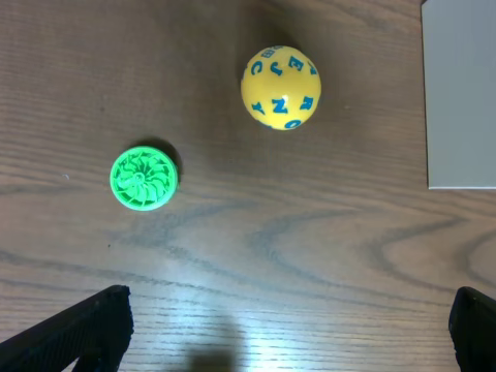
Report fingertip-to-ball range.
187 mm
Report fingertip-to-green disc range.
209 mm
